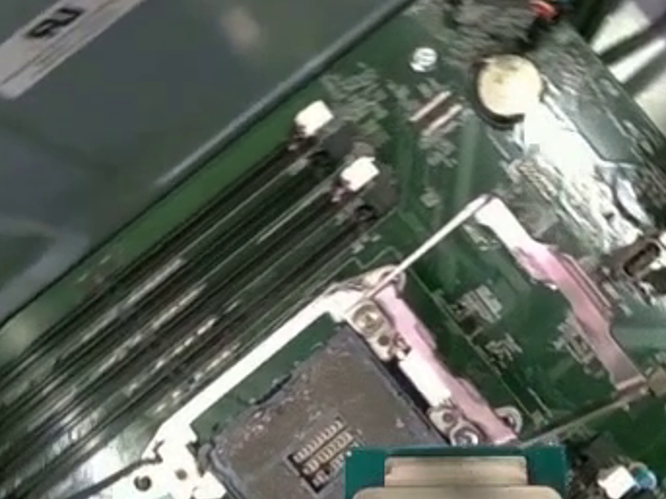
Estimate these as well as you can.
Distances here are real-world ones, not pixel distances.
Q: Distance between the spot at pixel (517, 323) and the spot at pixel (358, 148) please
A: 0.072 meters
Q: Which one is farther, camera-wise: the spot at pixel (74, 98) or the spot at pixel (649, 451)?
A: The spot at pixel (649, 451)
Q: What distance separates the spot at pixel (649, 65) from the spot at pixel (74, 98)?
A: 0.187 meters
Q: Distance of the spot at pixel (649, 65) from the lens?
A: 0.251 meters
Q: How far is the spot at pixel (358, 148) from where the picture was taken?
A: 0.237 meters
